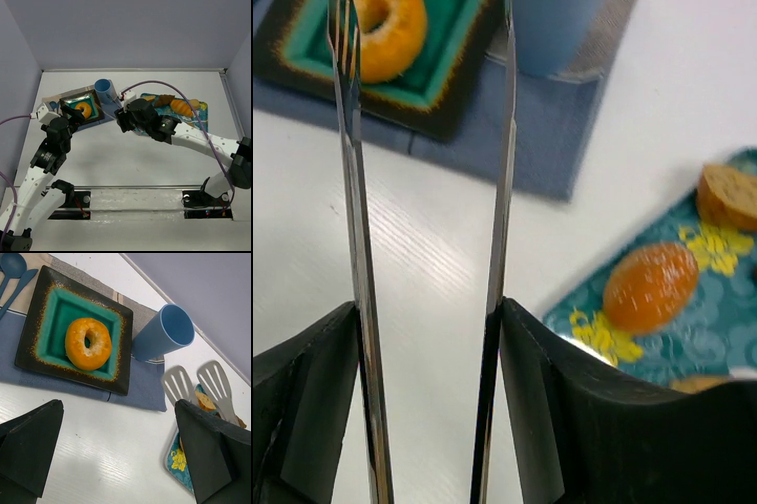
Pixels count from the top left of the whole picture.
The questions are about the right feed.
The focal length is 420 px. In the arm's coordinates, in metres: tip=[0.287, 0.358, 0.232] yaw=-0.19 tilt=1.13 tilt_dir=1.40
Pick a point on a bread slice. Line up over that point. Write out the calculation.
Bread slice: at (736, 197)
Where the gripper would land: (446, 338)
Offset right in the picture ≈ 0.222 m
Offset up in the picture ≈ 0.100 m
Picture right, in the arm's axes = (cos(yaw), sin(yaw)) = (cos(-0.19), sin(-0.19)) = (0.982, -0.189)
Picture up, in the arm's axes = (-sin(yaw), cos(yaw)) = (0.189, 0.982)
Move = offset right × picture right + offset up × picture up = 0.222 × (0.982, -0.189) + 0.100 × (0.189, 0.982) = (0.237, 0.056) m
Goal = tip + move = (0.287, 0.358) + (0.237, 0.056) = (0.524, 0.414) m
Length of the move = √(0.237² + 0.056²) = 0.244 m
Lined up already (within 0.02 m)? 0.244 ≥ 0.02, so no
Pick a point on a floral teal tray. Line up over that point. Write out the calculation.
Floral teal tray: at (726, 326)
Where the gripper would land: (446, 338)
Offset right in the picture ≈ 0.227 m
Offset up in the picture ≈ 0.008 m
Picture right, in the arm's axes = (cos(yaw), sin(yaw)) = (cos(-0.19), sin(-0.19)) = (0.982, -0.189)
Picture up, in the arm's axes = (-sin(yaw), cos(yaw)) = (0.189, 0.982)
Move = offset right × picture right + offset up × picture up = 0.227 × (0.982, -0.189) + 0.008 × (0.189, 0.982) = (0.224, -0.035) m
Goal = tip + move = (0.287, 0.358) + (0.224, -0.035) = (0.511, 0.323) m
Length of the move = √(0.224² + (-0.035)²) = 0.227 m
Lined up already (within 0.02 m)? 0.227 ≥ 0.02, so no
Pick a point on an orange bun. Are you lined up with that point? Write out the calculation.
Orange bun: at (650, 286)
Where the gripper would land: (446, 338)
Offset right in the picture ≈ 0.150 m
Offset up in the picture ≈ 0.034 m
Picture right, in the arm's axes = (cos(yaw), sin(yaw)) = (cos(-0.19), sin(-0.19)) = (0.982, -0.189)
Picture up, in the arm's axes = (-sin(yaw), cos(yaw)) = (0.189, 0.982)
Move = offset right × picture right + offset up × picture up = 0.150 × (0.982, -0.189) + 0.034 × (0.189, 0.982) = (0.154, 0.005) m
Goal = tip + move = (0.287, 0.358) + (0.154, 0.005) = (0.441, 0.363) m
Length of the move = √(0.154² + 0.005²) = 0.154 m
Lined up (within 0.02 m)? 0.154 ≥ 0.02, so no
